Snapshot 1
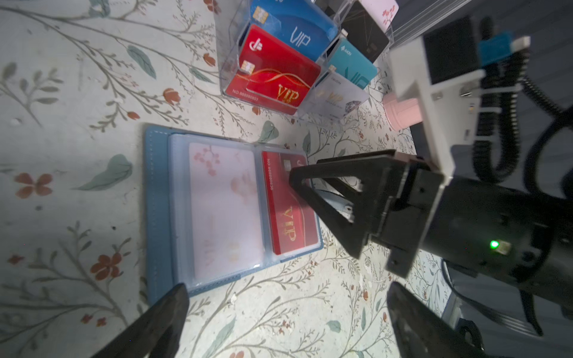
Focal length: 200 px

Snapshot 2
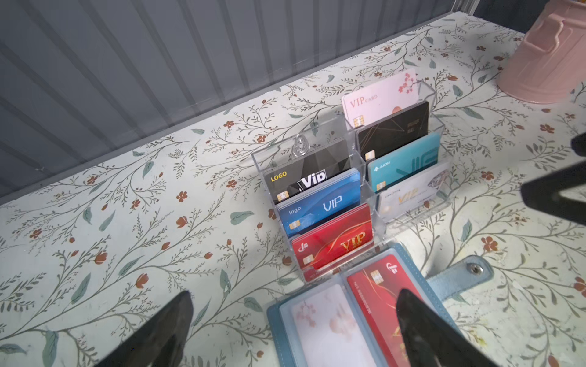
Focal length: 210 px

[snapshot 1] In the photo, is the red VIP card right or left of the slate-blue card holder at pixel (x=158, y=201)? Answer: Right.
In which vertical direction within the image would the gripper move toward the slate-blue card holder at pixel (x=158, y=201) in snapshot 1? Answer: Up.
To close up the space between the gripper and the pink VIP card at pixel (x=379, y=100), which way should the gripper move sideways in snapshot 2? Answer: Right.
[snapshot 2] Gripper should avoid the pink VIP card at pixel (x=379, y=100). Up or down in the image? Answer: Down.
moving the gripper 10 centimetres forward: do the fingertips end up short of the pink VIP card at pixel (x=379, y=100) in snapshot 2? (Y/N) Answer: Y.
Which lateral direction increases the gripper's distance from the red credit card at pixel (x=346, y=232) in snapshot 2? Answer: Left.
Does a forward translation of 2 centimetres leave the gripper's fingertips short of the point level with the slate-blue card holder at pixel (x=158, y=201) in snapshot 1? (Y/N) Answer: Y.
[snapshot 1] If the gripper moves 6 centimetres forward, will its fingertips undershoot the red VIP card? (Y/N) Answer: Y.
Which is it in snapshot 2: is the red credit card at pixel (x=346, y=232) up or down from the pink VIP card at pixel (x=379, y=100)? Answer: Down.
